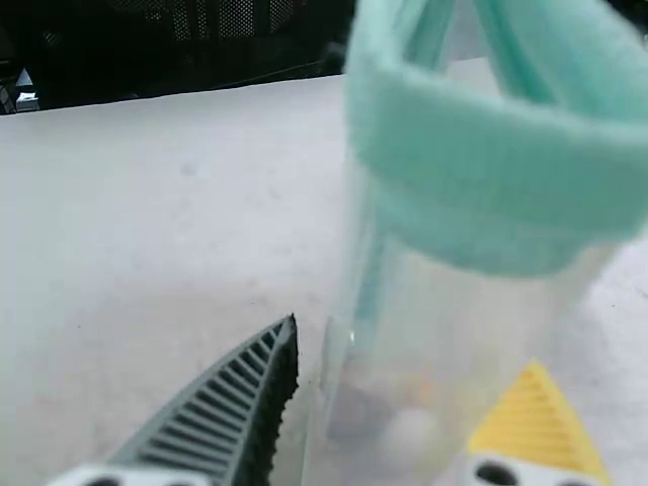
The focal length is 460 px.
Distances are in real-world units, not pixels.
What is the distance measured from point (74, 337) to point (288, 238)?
0.145 m

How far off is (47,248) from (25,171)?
92 millimetres

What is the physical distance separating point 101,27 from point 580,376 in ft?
1.792

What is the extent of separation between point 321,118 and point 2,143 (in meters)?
0.273

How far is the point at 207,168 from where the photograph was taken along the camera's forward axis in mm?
376

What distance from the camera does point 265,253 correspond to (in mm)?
316

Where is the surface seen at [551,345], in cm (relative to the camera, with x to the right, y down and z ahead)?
(13.7, 6.2, 27.8)

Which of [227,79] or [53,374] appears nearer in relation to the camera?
[53,374]

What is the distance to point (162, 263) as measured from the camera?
305mm

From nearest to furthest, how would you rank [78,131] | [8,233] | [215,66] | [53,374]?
[53,374]
[8,233]
[78,131]
[215,66]

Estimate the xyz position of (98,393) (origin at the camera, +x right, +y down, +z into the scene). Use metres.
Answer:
(-0.119, 0.079, 0.242)

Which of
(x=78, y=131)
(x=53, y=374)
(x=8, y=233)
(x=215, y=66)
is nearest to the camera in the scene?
(x=53, y=374)

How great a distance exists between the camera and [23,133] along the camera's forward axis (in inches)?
15.39

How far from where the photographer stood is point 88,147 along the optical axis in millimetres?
384

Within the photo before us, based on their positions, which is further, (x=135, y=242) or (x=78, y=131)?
(x=78, y=131)

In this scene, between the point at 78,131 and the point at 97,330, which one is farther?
the point at 78,131

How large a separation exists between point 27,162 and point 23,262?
0.365 ft

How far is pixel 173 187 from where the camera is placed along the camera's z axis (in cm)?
35.7

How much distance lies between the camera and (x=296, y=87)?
1.543 ft

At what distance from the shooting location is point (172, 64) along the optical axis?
541mm

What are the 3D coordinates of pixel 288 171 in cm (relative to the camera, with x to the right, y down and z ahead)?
(-3.0, -5.9, 37.9)

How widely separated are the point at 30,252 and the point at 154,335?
11.4 cm

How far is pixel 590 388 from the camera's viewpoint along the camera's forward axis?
0.259m
